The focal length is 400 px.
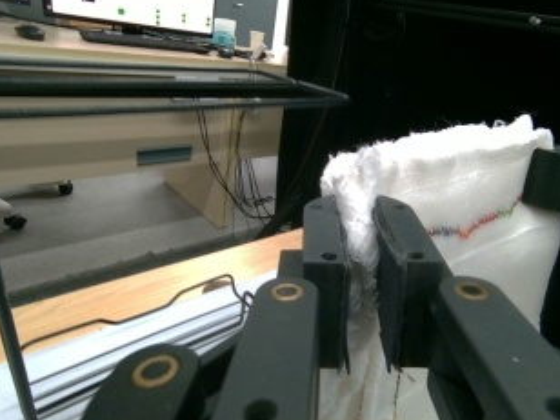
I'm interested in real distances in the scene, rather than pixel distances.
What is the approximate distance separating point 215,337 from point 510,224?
1.082 ft

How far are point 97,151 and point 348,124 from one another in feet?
2.932

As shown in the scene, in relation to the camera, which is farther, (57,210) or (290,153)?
(57,210)

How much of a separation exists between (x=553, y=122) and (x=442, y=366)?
117.0 centimetres

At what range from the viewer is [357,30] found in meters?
1.345

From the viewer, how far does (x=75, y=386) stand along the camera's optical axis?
0.348 meters

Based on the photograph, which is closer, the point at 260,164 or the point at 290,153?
the point at 290,153

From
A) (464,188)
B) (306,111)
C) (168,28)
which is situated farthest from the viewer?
(168,28)

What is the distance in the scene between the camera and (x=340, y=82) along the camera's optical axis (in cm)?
141.4

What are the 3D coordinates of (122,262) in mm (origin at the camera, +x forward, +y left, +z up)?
(1533, 585, -197)

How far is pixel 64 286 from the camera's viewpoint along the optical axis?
1380mm

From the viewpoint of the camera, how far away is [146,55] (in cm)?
132.2

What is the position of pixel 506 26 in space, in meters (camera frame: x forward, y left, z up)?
(0.982, -0.596, 0.484)

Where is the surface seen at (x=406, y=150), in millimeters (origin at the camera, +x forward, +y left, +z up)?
(115, -38, 18)

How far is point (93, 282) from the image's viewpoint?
4.644ft

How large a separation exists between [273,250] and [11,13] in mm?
1420

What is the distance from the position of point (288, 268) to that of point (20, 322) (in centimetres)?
44.8

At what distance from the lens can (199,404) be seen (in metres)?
0.059

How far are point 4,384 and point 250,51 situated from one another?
1.631 meters

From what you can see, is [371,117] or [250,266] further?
[371,117]

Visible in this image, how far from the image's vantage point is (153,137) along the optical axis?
4.845 ft

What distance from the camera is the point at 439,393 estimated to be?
0.070 m

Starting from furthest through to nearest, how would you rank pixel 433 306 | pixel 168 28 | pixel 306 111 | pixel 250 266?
pixel 168 28 → pixel 306 111 → pixel 250 266 → pixel 433 306
